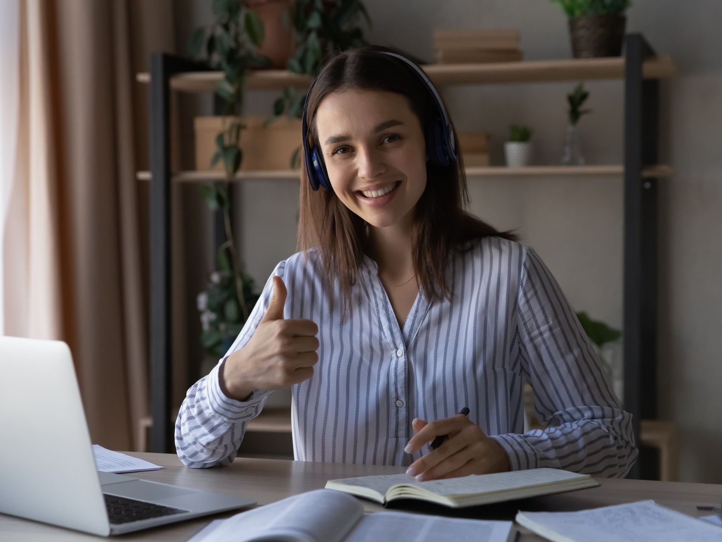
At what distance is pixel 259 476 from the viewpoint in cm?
111

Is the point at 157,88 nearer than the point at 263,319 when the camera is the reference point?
No

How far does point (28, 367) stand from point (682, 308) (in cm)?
221

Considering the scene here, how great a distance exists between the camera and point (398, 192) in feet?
4.49

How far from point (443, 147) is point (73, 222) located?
5.01ft

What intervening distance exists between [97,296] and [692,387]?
1.97 meters

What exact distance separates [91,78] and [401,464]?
5.75 feet

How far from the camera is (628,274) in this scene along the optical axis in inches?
85.4

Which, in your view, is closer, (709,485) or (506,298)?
(709,485)

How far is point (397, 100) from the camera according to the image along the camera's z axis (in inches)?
53.1

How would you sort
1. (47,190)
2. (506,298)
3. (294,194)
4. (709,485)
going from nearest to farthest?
1. (709,485)
2. (506,298)
3. (47,190)
4. (294,194)

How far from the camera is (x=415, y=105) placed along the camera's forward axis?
1377 mm

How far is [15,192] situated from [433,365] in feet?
5.09

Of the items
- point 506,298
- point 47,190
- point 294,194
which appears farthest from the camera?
point 294,194

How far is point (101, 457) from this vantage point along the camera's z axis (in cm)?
123

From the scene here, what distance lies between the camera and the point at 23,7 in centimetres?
235

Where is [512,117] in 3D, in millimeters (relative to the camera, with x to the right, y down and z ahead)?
(511, -517, 2614)

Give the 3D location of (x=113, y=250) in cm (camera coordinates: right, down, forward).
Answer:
(-84, -7, 264)

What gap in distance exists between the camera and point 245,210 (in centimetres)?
286

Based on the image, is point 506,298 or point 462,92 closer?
point 506,298

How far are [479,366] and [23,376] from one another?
76 cm

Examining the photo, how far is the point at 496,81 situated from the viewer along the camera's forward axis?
253 cm

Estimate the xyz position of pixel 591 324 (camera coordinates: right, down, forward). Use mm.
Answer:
(723, 168, 2436)
